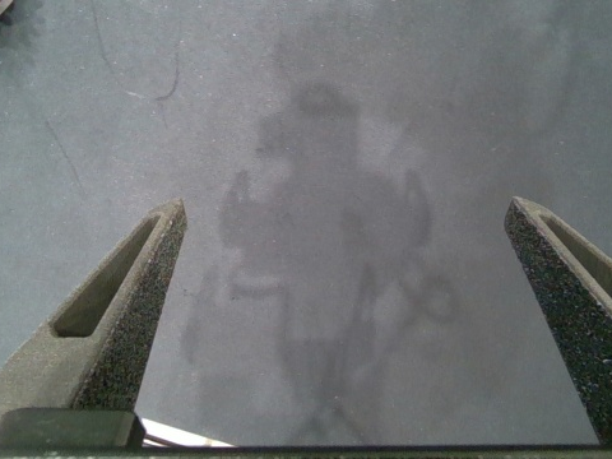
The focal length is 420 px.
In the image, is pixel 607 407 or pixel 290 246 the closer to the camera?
pixel 607 407

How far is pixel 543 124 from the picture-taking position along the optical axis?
250 mm

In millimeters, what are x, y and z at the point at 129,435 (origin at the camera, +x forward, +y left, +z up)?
(60, 26, -30)

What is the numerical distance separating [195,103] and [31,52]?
9.9 cm

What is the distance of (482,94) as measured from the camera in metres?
0.246

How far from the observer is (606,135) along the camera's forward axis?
0.826 ft

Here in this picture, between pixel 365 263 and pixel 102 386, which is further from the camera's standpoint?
pixel 365 263

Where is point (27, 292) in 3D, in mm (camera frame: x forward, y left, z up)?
(284, 192, -44)

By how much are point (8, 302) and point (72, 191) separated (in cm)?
9.7

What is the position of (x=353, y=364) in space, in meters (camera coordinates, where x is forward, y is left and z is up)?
(0.298, -0.034, -0.097)

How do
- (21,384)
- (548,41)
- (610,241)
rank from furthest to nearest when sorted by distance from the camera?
(610,241), (548,41), (21,384)

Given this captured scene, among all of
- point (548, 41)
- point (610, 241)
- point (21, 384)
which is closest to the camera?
point (21, 384)

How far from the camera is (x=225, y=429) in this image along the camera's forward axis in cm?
31.5

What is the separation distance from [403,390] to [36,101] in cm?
31.1

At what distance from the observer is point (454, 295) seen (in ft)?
0.925

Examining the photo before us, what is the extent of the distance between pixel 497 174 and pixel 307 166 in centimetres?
11.9

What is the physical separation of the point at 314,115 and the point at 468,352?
0.197 meters

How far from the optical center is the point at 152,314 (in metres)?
0.098

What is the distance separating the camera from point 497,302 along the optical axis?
0.930ft

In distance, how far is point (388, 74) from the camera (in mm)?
243

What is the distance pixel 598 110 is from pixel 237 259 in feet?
0.795

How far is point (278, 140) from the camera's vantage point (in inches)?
10.01

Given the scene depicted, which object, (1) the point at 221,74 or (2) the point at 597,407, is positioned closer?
(2) the point at 597,407
